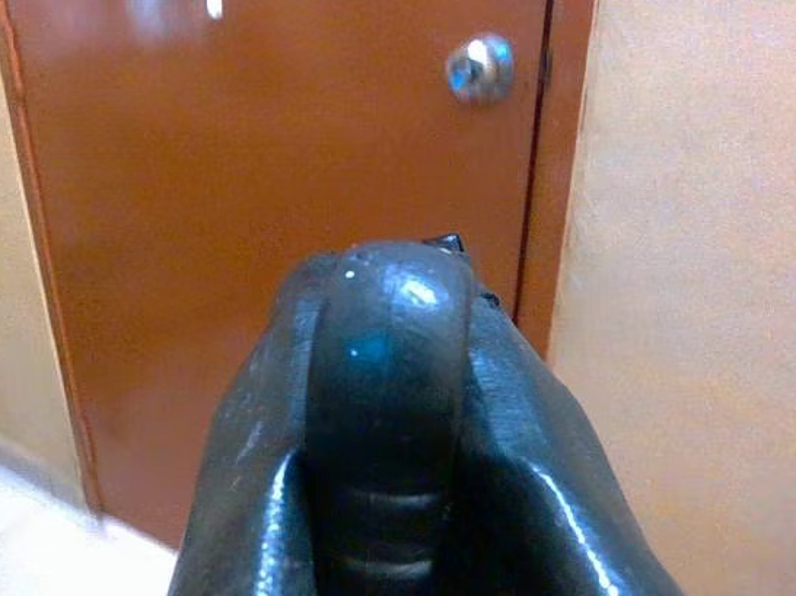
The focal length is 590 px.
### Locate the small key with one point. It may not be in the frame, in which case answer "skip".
skip

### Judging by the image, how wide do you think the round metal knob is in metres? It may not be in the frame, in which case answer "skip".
0.064 meters

